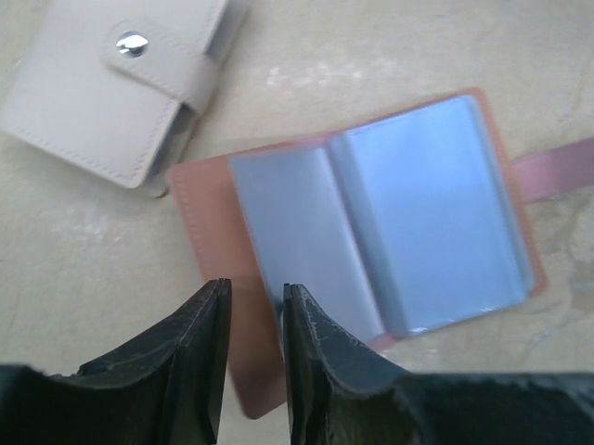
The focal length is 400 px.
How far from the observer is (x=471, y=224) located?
0.591ft

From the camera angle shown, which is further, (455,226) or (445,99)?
(445,99)

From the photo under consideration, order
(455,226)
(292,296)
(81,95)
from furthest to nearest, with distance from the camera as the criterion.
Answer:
(455,226) → (81,95) → (292,296)

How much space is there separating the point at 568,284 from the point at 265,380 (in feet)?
0.52

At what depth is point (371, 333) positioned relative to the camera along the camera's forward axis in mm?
182

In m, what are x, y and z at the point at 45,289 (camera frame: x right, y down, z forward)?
(-0.118, 0.032, 0.180)

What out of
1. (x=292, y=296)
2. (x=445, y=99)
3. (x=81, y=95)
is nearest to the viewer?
(x=292, y=296)

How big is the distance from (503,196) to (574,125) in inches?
2.48

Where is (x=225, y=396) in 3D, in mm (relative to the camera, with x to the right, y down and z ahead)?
(-34, 83, 188)

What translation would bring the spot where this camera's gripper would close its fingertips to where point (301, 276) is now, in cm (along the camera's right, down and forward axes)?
(1.7, -0.3, 1.7)

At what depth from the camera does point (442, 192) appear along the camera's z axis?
179 mm

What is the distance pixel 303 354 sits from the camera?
8.4 cm

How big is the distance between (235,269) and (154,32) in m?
0.10

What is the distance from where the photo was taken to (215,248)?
0.15 m

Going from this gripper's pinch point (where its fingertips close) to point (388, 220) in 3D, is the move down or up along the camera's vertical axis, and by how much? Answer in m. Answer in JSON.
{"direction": "up", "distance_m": 0.026}

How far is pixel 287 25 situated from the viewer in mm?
195

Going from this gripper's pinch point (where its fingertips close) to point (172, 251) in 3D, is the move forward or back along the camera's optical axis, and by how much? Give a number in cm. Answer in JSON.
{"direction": "forward", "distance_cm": 3.9}

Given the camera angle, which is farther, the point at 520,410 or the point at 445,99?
the point at 445,99

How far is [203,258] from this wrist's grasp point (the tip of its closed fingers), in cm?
2.5

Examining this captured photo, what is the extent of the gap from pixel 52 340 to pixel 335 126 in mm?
168

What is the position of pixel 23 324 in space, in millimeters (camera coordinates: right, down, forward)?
(-128, 48, 179)

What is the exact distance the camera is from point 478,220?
0.592ft

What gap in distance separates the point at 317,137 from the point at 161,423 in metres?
0.16

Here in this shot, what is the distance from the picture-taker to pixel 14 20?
0.596 feet

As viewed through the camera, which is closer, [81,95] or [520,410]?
[520,410]

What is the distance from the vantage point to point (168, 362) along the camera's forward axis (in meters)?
0.07

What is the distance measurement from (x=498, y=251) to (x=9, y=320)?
0.23 meters
